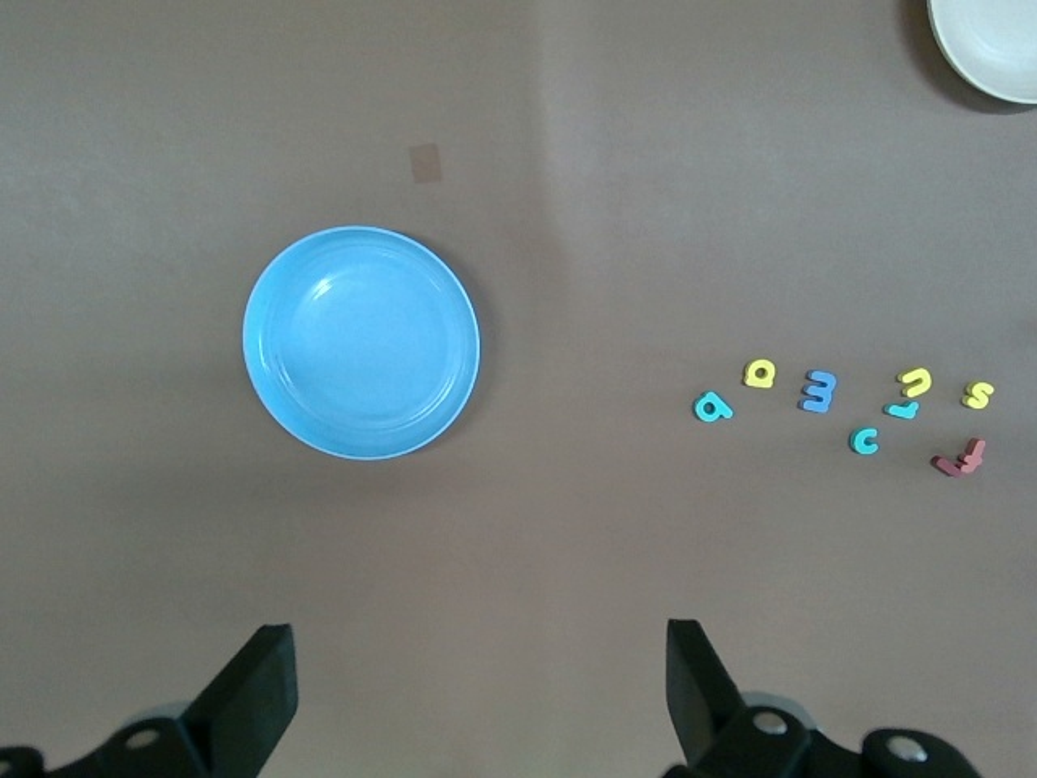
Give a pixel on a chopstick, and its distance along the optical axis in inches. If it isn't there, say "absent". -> absent
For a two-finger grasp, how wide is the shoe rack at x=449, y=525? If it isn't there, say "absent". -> absent
The blue plate at x=360, y=341 — how wide is it in reality? If it isn't there, say "absent". -> The blue plate at x=360, y=341 is roughly 7.8 in across.
